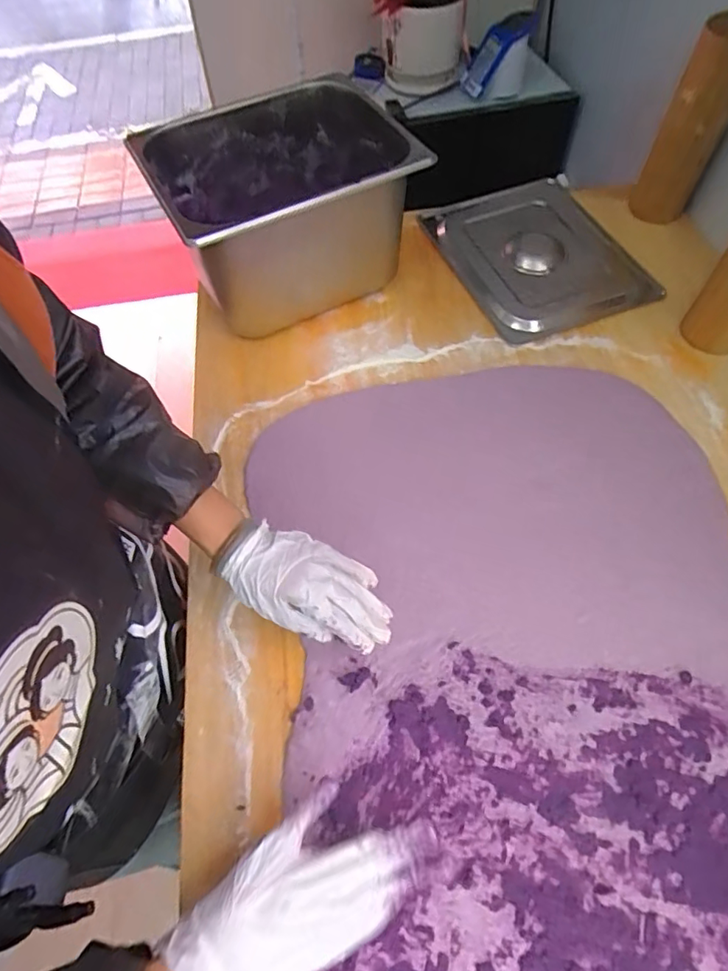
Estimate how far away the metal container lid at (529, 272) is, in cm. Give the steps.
Edge pixels: (422, 217), (664, 295)
Actual size ≈ 39.2 cm
Size in pixels = √((664 - 422)² + (295 - 217)²) = 254 px
Focal length ≈ 530 px
Distance = focal length · actual size / size in pixels = 530 · 39.2 / 254 = 81.8 cm
